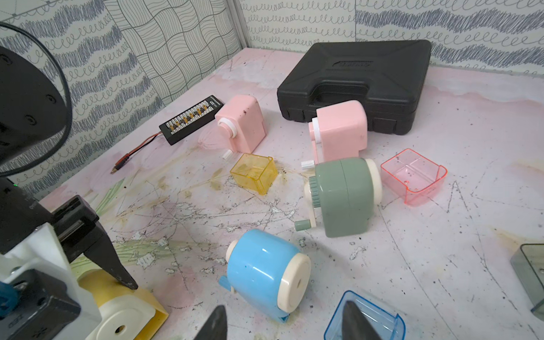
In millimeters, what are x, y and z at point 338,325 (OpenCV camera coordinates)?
(68, 146, 234)

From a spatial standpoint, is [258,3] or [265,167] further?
[258,3]

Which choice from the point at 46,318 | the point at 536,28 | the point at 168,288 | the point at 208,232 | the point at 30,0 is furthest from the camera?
the point at 30,0

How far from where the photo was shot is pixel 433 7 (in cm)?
45.3

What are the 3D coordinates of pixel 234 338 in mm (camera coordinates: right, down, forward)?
(-39, 168, 252)

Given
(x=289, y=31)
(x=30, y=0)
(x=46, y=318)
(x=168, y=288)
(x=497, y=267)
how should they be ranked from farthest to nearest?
(x=289, y=31) > (x=30, y=0) > (x=168, y=288) > (x=497, y=267) > (x=46, y=318)

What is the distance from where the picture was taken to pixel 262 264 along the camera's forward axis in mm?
208

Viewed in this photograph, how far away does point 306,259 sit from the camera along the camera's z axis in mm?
215

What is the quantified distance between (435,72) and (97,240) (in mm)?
581

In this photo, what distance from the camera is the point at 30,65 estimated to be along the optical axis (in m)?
0.179

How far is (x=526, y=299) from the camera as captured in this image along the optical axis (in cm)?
20.7

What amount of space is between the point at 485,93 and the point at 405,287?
352 mm

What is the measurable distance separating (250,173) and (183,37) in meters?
0.518

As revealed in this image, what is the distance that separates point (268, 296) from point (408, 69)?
37.3 cm

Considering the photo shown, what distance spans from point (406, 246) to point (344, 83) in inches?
10.32

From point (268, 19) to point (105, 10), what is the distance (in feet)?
1.327

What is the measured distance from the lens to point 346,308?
8.7 centimetres

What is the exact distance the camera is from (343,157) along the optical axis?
1.128 feet

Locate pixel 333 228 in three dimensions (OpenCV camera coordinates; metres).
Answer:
(0.073, 0.064, 0.276)

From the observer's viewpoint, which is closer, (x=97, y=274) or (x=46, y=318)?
(x=46, y=318)

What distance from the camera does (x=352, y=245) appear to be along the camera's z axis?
283 millimetres

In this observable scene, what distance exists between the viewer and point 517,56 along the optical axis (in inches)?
16.28

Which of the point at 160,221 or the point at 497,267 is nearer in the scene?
the point at 497,267
